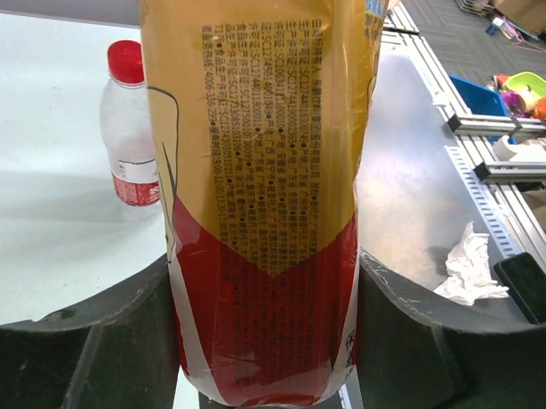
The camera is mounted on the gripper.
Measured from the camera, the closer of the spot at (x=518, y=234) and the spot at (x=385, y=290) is the spot at (x=385, y=290).
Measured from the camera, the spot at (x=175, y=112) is 8.7 centimetres away.
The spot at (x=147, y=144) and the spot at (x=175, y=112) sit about 26.0 centimetres from each other.
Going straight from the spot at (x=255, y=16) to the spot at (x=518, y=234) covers 68.5 centimetres.
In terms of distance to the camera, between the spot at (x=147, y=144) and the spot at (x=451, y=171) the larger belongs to the spot at (x=451, y=171).
